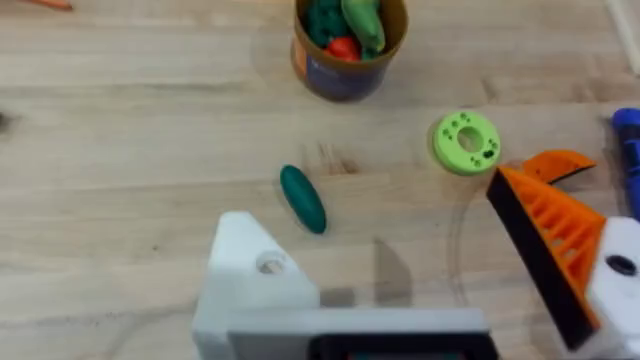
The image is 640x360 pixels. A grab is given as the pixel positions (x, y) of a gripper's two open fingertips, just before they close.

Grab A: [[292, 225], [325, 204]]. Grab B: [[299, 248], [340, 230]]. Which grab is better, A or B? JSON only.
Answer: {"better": "A", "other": "off_balance"}

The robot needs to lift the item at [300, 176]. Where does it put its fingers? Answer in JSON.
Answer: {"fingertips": [[281, 213], [320, 195]]}

